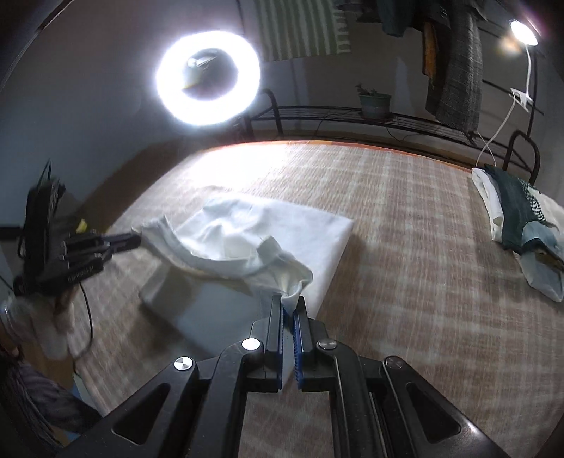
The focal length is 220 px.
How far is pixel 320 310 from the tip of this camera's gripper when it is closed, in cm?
7.6

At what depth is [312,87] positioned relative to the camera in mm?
1121

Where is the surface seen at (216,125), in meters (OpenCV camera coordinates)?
(-0.205, -0.364, 0.572)

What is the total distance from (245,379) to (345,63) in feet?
4.75

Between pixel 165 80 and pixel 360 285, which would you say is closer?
pixel 360 285

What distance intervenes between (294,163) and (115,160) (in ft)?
7.23

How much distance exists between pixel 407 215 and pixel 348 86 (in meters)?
1.22

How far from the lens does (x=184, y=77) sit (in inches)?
15.27

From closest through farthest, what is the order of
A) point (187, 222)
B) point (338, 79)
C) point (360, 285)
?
point (360, 285) < point (187, 222) < point (338, 79)

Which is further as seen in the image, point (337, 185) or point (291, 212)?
point (337, 185)

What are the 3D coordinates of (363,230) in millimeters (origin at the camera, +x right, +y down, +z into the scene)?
(97, -17, 249)

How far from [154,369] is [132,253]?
0.22 m

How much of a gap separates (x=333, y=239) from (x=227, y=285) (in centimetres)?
11.8

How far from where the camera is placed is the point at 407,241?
22.6 cm

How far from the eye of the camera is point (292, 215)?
0.843 ft

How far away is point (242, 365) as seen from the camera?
2.64 inches

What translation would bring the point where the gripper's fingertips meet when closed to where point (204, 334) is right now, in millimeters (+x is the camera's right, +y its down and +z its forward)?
(-76, 48, 55)

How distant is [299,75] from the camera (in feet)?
3.55

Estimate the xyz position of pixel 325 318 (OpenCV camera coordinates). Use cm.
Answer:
(3.8, 6.7, 18.7)

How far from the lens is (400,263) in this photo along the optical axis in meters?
0.21

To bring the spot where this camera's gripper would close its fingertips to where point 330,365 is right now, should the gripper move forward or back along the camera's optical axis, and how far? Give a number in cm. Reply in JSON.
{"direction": "back", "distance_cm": 5.9}

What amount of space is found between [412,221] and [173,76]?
0.61 metres

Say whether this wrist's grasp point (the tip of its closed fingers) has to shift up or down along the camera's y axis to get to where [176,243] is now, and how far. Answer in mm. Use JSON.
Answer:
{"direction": "up", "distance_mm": 37}

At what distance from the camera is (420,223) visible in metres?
0.24

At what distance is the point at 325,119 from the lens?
83.4 cm

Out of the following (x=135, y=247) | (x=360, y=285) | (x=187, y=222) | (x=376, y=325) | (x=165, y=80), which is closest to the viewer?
(x=376, y=325)

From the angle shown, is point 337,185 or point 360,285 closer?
point 360,285
